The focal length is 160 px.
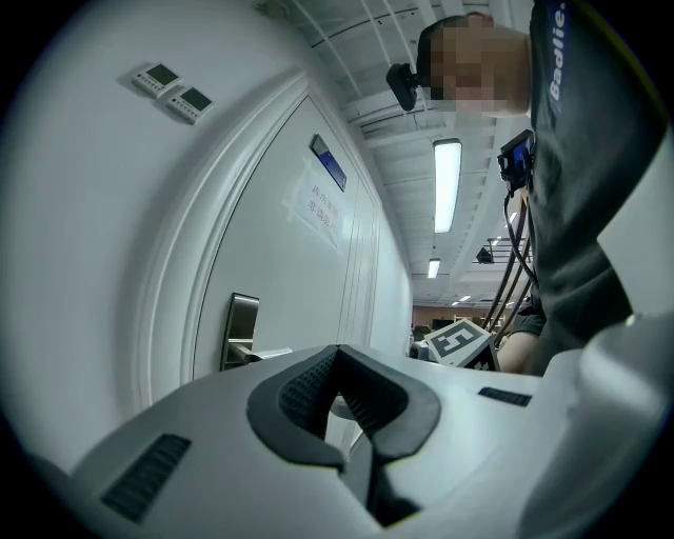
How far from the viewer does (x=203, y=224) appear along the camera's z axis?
0.252 meters

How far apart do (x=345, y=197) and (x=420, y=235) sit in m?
2.075

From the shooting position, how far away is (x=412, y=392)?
0.176ft

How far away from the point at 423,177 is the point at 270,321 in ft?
5.995

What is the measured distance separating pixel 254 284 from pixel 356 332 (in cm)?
68.5

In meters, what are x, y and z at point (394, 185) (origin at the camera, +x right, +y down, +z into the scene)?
(0.642, -0.924, 1.592)

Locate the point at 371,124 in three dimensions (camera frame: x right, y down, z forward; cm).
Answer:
(28.0, -116.6, 100.9)

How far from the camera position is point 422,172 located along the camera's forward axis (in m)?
1.335

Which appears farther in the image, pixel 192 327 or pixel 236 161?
pixel 236 161

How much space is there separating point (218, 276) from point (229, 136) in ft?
1.044

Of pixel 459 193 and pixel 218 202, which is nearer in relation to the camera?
pixel 218 202

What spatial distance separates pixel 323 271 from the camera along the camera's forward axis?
0.625 meters

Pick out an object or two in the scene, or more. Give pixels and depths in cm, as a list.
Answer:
- blue sign [326,160]: 63.5 cm
- paper notice [318,212]: 59.4 cm

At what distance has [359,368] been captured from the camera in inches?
3.22

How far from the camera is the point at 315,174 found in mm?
573

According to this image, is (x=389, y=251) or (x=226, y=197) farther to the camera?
(x=389, y=251)

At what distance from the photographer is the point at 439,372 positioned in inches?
2.52

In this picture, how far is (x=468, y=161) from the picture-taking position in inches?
42.17
